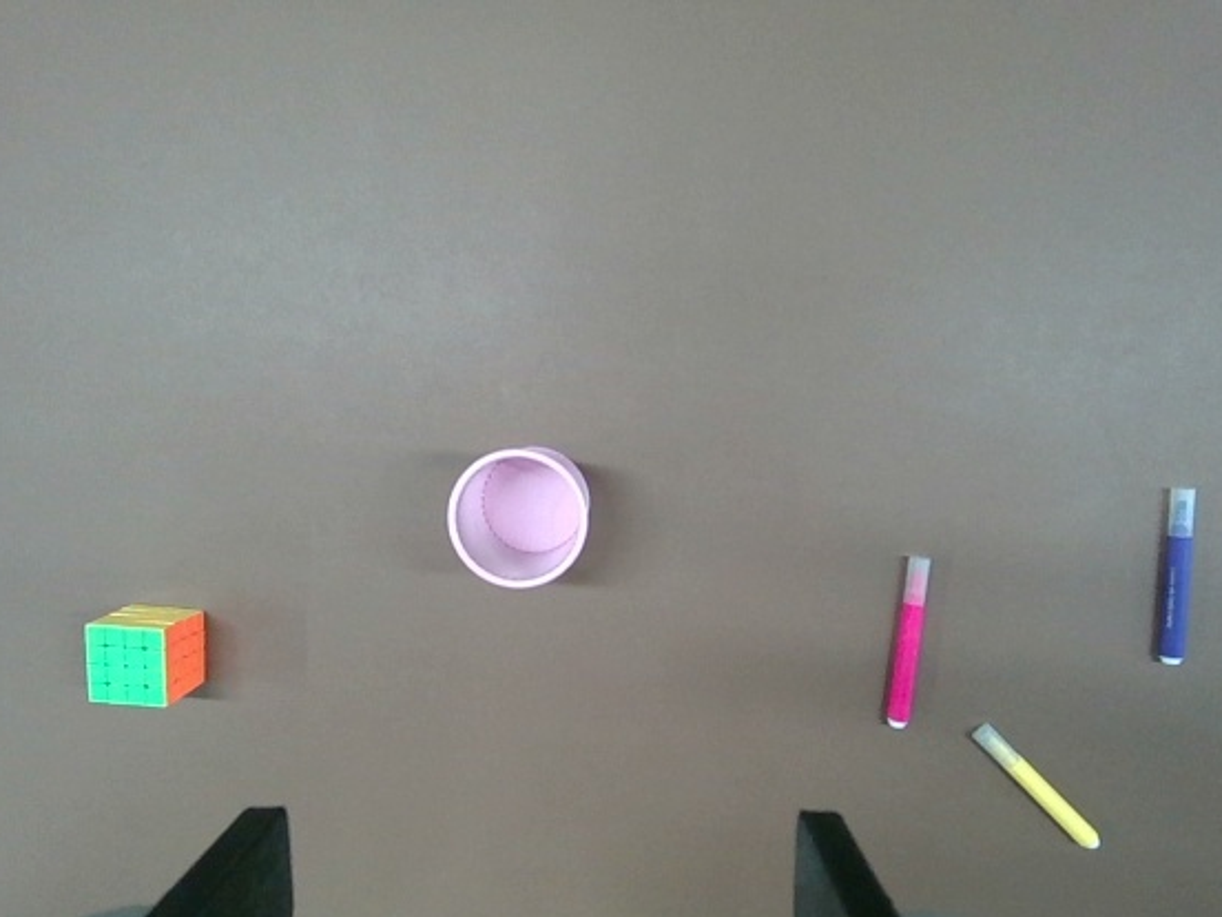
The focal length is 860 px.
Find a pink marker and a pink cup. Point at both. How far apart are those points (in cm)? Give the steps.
Pink marker: pixel (917, 565), depth ≈ 63.9 cm
Pink cup: pixel (519, 508), depth ≈ 64.4 cm
Difference across the image ≈ 30.1 cm
Depth difference = 64.4 - 63.9 = 0.5 cm
Distance = sqrt(difference across the image^2 + depth difference^2) = sqrt(30.1^2 + 0.5^2) = 30.1 cm
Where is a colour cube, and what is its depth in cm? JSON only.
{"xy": [145, 652], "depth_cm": 61.7}
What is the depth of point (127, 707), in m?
0.688
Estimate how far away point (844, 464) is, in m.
0.634
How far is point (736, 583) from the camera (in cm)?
65.2
